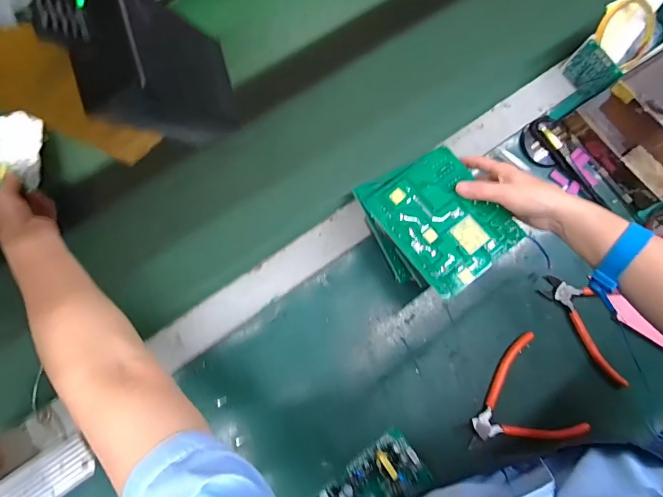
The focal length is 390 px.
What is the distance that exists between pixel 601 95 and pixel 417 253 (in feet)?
1.205

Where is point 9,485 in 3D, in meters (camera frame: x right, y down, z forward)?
(-0.332, 0.244, 0.402)

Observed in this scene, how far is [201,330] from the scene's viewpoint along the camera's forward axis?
0.457m

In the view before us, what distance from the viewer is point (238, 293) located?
0.469 meters

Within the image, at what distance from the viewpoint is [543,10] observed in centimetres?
55.3

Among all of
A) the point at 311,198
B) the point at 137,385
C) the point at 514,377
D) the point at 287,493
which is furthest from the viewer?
the point at 311,198

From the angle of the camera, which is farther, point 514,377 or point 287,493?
point 514,377

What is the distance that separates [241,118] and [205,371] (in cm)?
34.3

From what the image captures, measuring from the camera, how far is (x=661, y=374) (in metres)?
0.458

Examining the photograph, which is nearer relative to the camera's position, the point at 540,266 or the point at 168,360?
the point at 168,360

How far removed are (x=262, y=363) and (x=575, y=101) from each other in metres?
0.554

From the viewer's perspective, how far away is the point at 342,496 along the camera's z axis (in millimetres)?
405

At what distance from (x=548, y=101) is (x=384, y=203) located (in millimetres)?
332

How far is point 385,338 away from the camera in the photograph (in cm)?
47.1

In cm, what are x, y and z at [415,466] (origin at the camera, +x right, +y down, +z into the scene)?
(9.3, 24.2, 43.2)

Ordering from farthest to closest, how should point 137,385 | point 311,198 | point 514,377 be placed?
point 311,198, point 514,377, point 137,385

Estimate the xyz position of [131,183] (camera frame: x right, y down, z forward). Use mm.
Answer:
(-260, -84, 508)

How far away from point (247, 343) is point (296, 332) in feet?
0.194

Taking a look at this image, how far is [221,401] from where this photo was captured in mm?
443

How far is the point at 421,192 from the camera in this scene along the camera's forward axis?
16.23 inches

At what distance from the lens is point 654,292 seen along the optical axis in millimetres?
347

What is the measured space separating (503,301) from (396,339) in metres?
0.146
